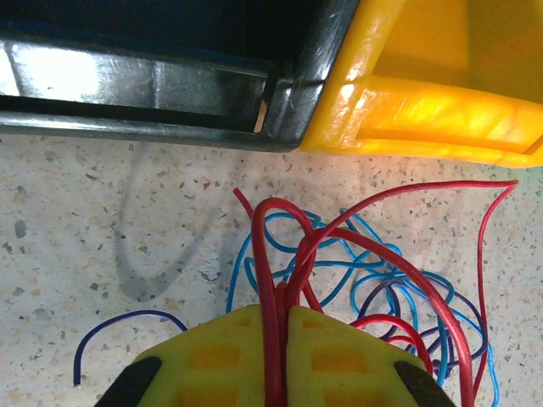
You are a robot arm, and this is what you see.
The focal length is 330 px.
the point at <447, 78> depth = 0.165 metres
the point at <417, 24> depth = 0.160 metres
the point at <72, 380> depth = 0.108 metres
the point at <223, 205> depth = 0.128 metres
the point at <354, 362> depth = 0.066 metres
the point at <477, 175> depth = 0.175 metres
